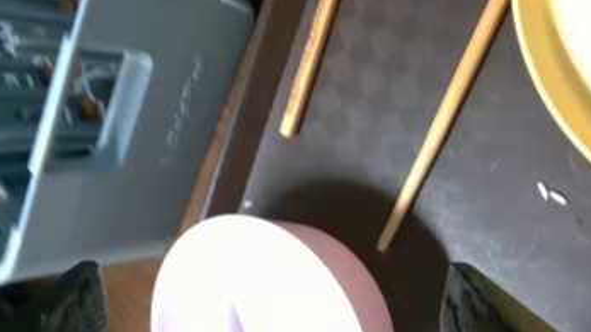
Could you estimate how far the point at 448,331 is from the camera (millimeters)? 90 mm
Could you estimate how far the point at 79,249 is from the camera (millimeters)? 282 mm
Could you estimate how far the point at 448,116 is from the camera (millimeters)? 230 mm
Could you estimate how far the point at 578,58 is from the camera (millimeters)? 201 mm
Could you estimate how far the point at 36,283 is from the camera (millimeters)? 418 mm
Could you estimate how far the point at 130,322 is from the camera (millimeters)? 361 mm
